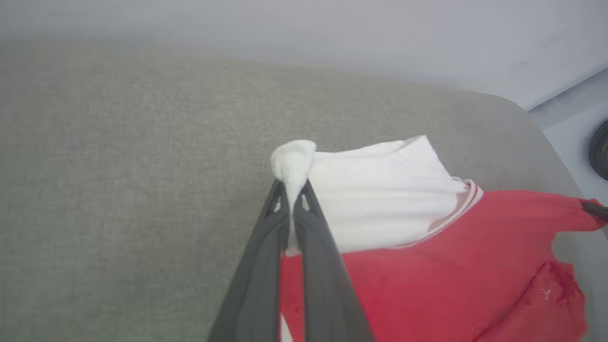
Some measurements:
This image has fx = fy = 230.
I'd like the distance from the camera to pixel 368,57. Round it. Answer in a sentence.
That's 50 cm.

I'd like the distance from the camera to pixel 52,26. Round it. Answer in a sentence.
Its depth is about 33 cm.

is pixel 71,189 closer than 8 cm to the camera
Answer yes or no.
No.

